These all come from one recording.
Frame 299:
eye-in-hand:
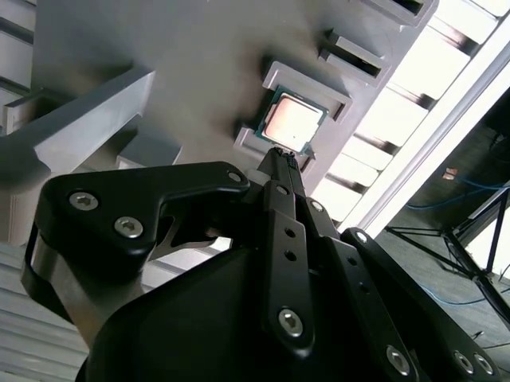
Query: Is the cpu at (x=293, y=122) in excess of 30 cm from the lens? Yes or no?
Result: no
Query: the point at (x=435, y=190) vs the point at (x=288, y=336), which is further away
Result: Probably the point at (x=435, y=190).
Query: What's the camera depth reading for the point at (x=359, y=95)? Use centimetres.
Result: It's about 21.1 cm away.
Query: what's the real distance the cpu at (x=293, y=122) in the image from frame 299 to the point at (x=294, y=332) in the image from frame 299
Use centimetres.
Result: Somewhere around 16.4 cm.
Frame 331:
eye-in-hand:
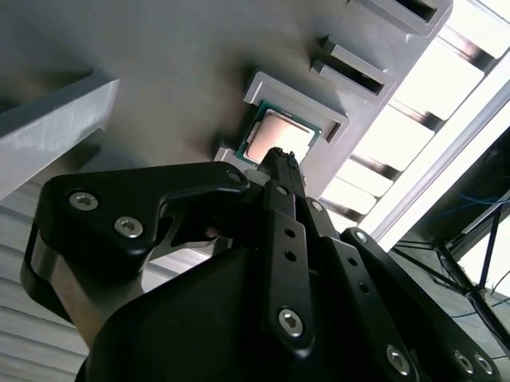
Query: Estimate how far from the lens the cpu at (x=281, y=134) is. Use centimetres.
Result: Looks like 17.6 cm.
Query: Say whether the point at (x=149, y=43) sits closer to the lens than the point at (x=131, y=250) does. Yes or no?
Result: no
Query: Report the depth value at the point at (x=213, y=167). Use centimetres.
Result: The depth is 11.3 cm.
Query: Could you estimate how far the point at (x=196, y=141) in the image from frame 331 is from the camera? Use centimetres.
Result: The point at (x=196, y=141) in the image from frame 331 sits about 19.4 cm away.
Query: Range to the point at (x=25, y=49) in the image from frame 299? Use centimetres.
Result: I'd estimate 21.0 cm.
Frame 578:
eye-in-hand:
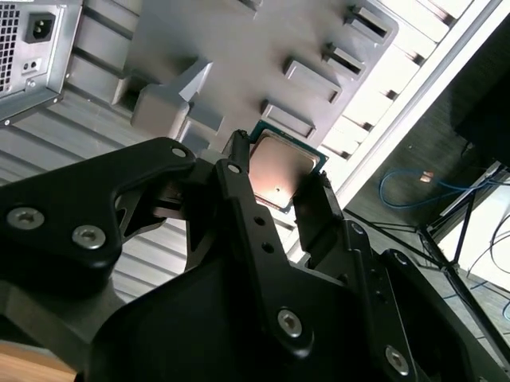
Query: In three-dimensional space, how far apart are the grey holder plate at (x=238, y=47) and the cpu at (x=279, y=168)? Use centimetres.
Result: About 20.0 cm apart.
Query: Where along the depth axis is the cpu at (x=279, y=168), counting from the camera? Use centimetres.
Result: Close to 14.9 cm.
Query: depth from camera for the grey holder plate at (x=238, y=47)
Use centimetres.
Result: The grey holder plate at (x=238, y=47) sits about 30.1 cm away.
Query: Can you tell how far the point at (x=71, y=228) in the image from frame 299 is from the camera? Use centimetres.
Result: The camera is 6.9 cm from the point at (x=71, y=228) in the image from frame 299.
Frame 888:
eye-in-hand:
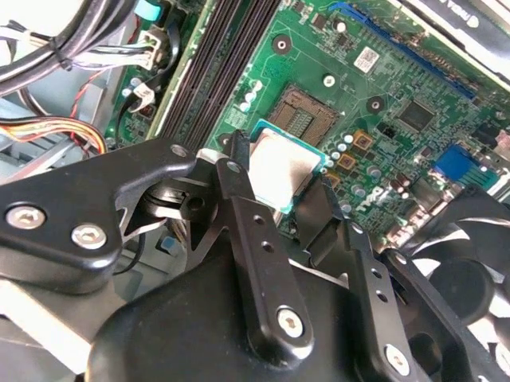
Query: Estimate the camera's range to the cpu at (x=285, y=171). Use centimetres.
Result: Roughly 14.9 cm from the viewpoint.
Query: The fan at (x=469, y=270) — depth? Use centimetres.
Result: Its depth is about 16.3 cm.
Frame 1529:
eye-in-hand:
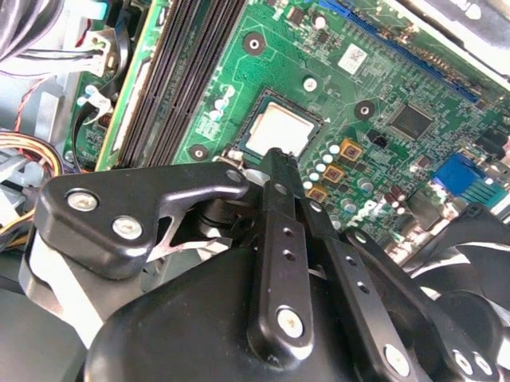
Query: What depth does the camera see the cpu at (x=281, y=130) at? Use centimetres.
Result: 19.0 cm or so.
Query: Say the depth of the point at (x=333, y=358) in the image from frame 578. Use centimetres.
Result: It's roughly 6.6 cm from the lens.
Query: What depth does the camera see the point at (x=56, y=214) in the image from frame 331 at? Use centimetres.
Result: About 6.9 cm from the camera.
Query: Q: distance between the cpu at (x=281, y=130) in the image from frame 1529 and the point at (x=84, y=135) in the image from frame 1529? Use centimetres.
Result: I'd say 12.7 cm.
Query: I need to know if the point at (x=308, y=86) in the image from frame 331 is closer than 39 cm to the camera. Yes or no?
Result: yes
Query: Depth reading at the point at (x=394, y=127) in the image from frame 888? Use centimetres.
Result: 22.2 cm from the camera.
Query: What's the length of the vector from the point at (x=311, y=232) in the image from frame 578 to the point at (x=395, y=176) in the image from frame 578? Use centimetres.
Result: Somewhere around 132.9 cm.
